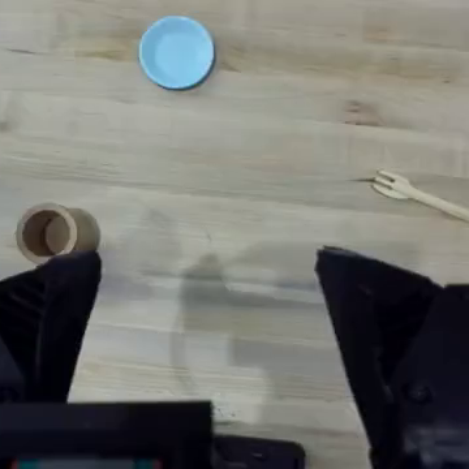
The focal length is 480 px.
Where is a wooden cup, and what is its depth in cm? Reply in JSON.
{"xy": [54, 233], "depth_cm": 47.8}
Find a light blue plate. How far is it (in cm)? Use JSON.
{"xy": [177, 52], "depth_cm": 50.9}
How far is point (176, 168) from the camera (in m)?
0.505
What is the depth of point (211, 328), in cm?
49.4
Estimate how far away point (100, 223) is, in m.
0.502
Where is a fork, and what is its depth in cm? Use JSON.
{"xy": [424, 197], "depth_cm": 49.7}
